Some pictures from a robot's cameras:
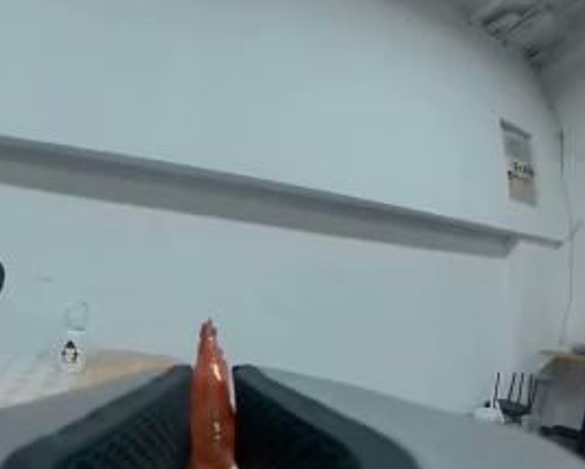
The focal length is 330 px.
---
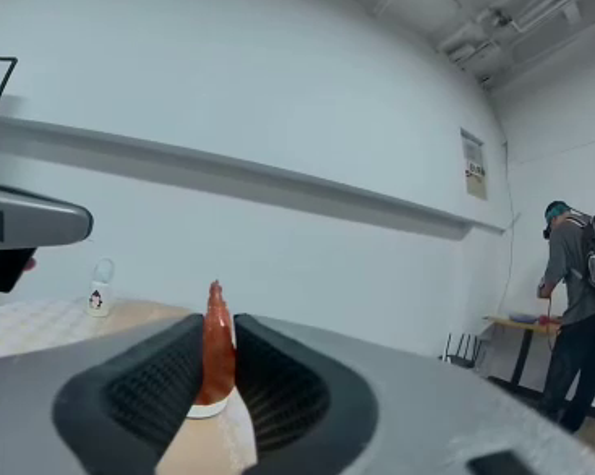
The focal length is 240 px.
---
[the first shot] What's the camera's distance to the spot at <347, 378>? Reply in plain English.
In camera coordinates, the spot at <347, 378> has a depth of 5 feet.

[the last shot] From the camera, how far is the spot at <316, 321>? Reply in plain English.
The range from the camera to the spot at <316, 321> is 5 feet.

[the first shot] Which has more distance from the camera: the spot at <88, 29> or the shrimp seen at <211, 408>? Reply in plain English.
Depth comparison of the shrimp seen at <211, 408> and the spot at <88, 29>: the farther is the spot at <88, 29>.

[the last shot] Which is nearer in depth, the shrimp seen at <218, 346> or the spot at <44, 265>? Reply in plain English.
Comparing how far the shrimp seen at <218, 346> and the spot at <44, 265> are from the camera, the nearer is the shrimp seen at <218, 346>.

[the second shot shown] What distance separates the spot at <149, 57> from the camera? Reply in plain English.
Measured from the camera, the spot at <149, 57> is 3 feet away.

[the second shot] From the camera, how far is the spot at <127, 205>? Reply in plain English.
The range from the camera to the spot at <127, 205> is 3 feet.

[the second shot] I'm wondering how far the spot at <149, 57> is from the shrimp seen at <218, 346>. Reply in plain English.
The vector from the shrimp seen at <218, 346> to the spot at <149, 57> has a length of 4 feet.

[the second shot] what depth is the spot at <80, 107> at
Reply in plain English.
The distance between the lens and the spot at <80, 107> is 2 feet.

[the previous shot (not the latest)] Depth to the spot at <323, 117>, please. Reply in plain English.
The camera sees the spot at <323, 117> at a depth of 5 feet.

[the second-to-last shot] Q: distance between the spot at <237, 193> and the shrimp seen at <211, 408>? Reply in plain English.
distance from the spot at <237, 193> to the shrimp seen at <211, 408> is roughly 4 feet

